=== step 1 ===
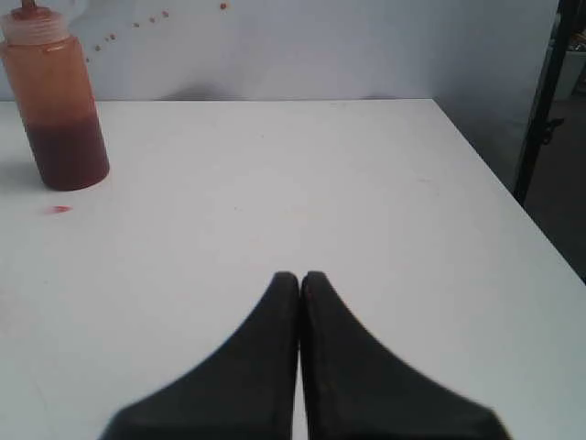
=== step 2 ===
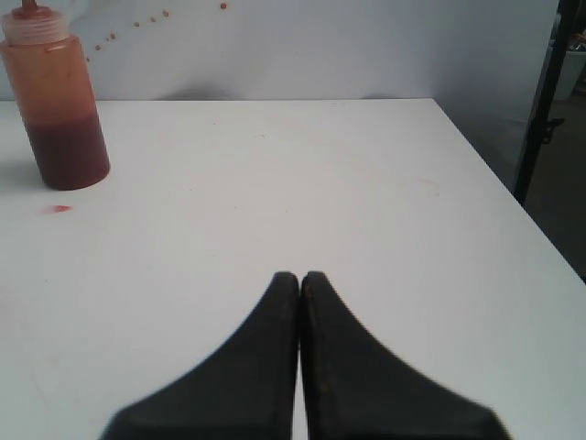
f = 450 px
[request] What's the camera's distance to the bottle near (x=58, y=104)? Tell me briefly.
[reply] I'd estimate 15.7 inches.
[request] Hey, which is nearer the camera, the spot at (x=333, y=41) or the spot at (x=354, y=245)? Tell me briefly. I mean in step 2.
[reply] The spot at (x=354, y=245) is the nearer one.
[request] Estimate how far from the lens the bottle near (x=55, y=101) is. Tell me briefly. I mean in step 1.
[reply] The bottle near (x=55, y=101) sits about 15.7 inches away.
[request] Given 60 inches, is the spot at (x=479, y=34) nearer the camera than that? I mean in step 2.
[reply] yes
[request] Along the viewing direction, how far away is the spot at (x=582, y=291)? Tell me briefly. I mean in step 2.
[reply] Its depth is about 15.0 inches.
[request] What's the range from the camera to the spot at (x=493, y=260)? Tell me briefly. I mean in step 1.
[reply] Close to 16.1 inches.
